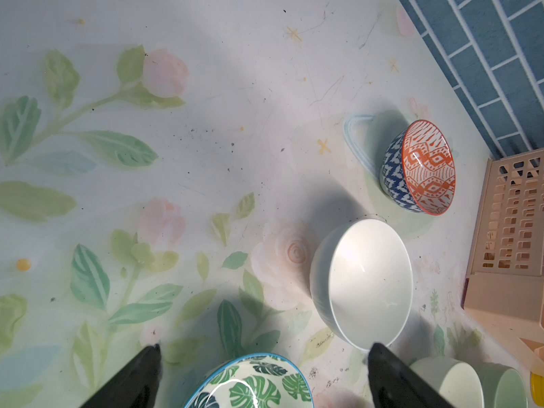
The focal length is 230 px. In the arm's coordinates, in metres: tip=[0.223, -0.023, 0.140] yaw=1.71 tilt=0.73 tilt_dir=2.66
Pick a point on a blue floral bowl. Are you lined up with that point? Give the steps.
Blue floral bowl: pixel (260, 380)
Going straight down, the gripper lands at: (197, 290)
Gap right in the image ≈ 0.058 m
Gap up in the image ≈ -0.080 m
Image right, in the arm's axes = (cos(yaw), sin(yaw)) = (cos(1.71), sin(1.71)) = (-0.139, 0.990)
Image up, in the arm's axes = (-sin(yaw), cos(yaw)) = (-0.990, -0.139)
Move = gap right × image right + gap up × image up = 0.058 × (-0.139, 0.990) + (-0.080) × (-0.990, -0.139) = (0.071, 0.069) m
Goal = tip + move = (0.223, -0.023) + (0.071, 0.069) = (0.294, 0.046) m
Distance to move = √(0.071² + 0.069²) = 0.099 m
Lined up (within 0.02 m)? 0.099 ≥ 0.02, so no
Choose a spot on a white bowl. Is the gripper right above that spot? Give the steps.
White bowl: pixel (360, 276)
Going straight down, the gripper lands at: (197, 290)
Gap right in the image ≈ 0.193 m
Gap up in the image ≈ 0.001 m
Image right, in the arm's axes = (cos(yaw), sin(yaw)) = (cos(1.71), sin(1.71)) = (-0.139, 0.990)
Image up, in the arm's axes = (-sin(yaw), cos(yaw)) = (-0.990, -0.139)
Move = gap right × image right + gap up × image up = 0.193 × (-0.139, 0.990) + 0.001 × (-0.990, -0.139) = (-0.028, 0.191) m
Goal = tip + move = (0.223, -0.023) + (-0.028, 0.191) = (0.195, 0.168) m
Distance to move = √((-0.028)² + 0.191²) = 0.193 m
Lined up (within 0.02 m)? 0.193 ≥ 0.02, so no
